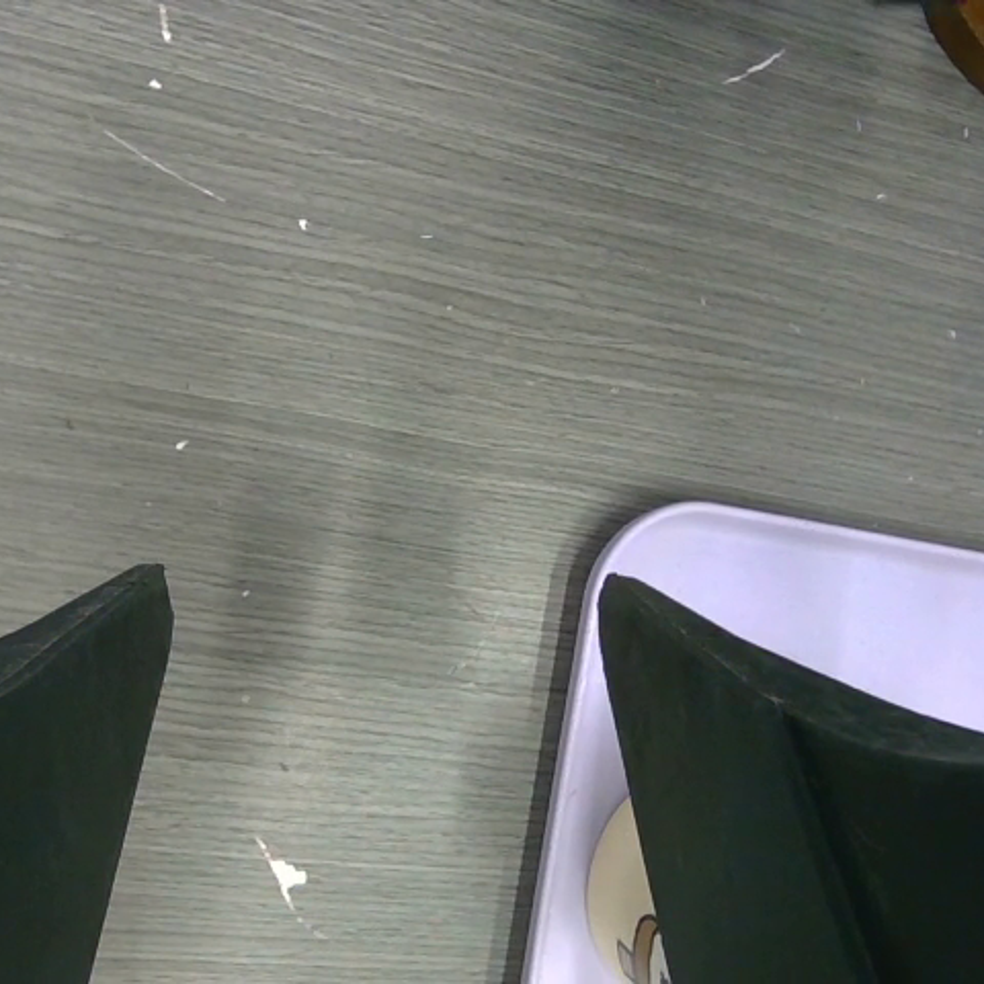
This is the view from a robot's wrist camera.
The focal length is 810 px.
<question>Which way to the tray at column 804, row 595 from the tool tip, left or right?</question>
<answer>right</answer>
<question>What's the range from the camera to the tray at column 804, row 595 in centimeters? No need to be exact.</question>
<answer>26 cm</answer>
